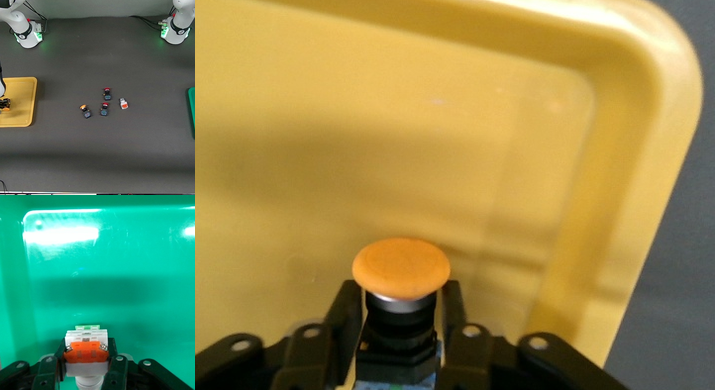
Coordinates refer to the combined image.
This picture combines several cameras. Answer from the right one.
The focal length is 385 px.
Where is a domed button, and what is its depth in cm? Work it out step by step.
Location: (401, 279)
Edge pixels: (352, 269), (449, 269)
Size in the image = 449 - 352 = 97 px
Physical size ~ 3.8 cm
Depth = focal length * physical size / size in the image = 385 * 3.8 / 97 = 15.1 cm
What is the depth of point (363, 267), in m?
0.146
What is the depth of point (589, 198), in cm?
15.2
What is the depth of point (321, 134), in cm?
16.4
